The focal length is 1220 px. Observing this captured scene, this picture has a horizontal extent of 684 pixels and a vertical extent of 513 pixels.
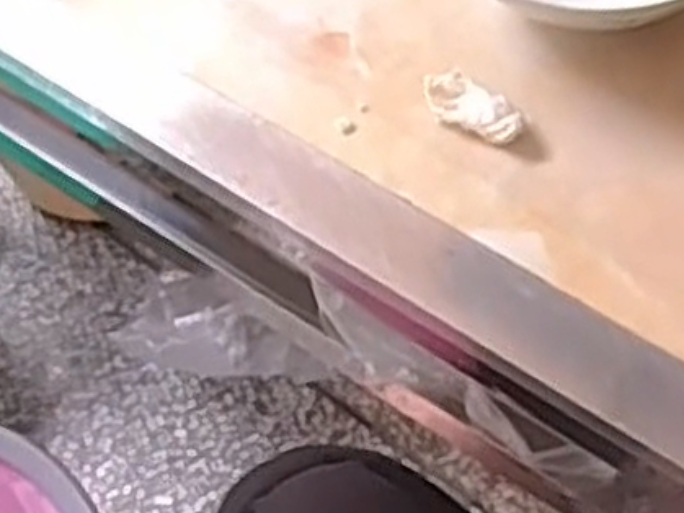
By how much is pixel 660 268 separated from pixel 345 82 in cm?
16.8

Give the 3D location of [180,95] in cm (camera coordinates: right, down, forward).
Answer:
(-7.3, -7.4, 56.7)

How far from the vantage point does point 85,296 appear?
114.3 cm

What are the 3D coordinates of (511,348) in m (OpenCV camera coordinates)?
(0.067, 0.036, 0.474)

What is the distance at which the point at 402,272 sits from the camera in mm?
498

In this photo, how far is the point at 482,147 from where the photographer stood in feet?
1.72

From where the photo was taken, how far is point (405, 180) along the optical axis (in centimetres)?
52.2

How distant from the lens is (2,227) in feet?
3.92

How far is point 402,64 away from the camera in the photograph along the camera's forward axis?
555 mm

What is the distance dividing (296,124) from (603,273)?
0.15 m

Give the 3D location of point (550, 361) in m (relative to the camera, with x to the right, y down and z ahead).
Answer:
(0.082, 0.041, 0.468)

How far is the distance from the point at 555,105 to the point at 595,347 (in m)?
0.12

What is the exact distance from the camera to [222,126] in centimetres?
55.1

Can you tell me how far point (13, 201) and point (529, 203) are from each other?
2.609 ft

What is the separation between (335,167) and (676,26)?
171 millimetres

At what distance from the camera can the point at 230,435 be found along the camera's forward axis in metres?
1.05

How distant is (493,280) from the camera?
0.49 metres

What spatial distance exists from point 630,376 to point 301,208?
0.512ft
